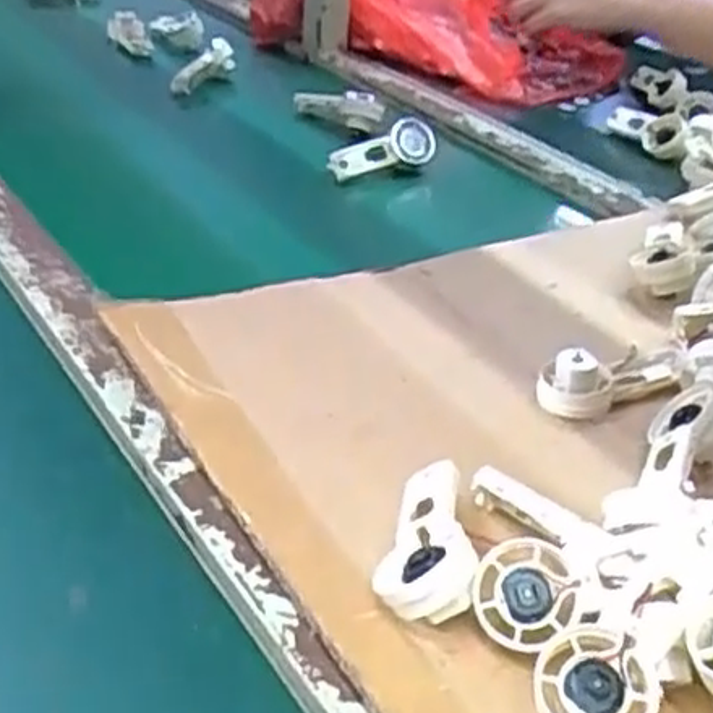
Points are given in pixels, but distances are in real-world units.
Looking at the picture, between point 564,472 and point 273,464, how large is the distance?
0.154 meters

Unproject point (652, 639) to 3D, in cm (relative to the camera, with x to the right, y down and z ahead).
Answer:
(10.0, 9.6, 36.3)

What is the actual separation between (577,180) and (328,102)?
0.844 feet

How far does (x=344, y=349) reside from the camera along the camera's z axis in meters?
0.587

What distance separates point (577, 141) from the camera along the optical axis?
1019 mm

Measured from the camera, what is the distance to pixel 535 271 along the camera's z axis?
2.306 ft

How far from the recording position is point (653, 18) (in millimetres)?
1114

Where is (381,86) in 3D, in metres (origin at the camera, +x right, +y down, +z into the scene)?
(0.026, -0.283, 1.098)

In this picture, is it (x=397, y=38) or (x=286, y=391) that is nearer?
(x=286, y=391)

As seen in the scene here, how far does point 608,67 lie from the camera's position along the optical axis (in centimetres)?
117.5

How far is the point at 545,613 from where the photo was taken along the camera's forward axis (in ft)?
1.296

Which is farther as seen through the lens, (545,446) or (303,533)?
(545,446)

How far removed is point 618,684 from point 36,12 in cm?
122.6

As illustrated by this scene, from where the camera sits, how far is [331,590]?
0.422m

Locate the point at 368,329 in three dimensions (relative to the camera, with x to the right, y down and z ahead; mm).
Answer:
(7, -15, 609)

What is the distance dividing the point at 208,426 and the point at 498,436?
148mm

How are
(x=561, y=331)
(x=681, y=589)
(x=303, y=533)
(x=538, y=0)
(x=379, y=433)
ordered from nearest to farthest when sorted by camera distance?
1. (x=681, y=589)
2. (x=303, y=533)
3. (x=379, y=433)
4. (x=561, y=331)
5. (x=538, y=0)

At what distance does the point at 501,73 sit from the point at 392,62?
0.137 meters

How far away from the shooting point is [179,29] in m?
1.170

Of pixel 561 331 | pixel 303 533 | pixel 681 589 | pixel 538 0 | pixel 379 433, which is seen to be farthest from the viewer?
pixel 538 0

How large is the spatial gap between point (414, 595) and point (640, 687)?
8.4 centimetres

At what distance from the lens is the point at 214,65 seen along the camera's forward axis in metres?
1.080
